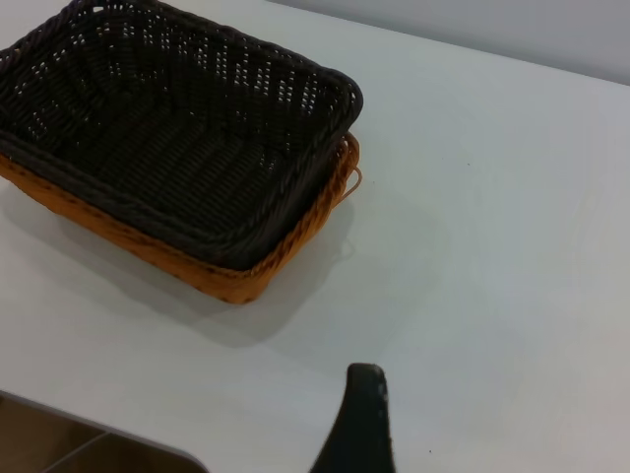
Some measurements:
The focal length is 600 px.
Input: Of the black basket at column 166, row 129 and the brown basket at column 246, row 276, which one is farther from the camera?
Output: The black basket.
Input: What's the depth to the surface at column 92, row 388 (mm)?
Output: 485mm.
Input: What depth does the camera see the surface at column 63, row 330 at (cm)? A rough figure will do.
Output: 51cm.
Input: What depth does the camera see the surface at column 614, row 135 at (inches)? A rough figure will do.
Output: 27in.
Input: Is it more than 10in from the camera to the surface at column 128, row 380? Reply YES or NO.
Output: YES.
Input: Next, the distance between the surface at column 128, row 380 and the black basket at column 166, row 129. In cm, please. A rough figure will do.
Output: 26cm.
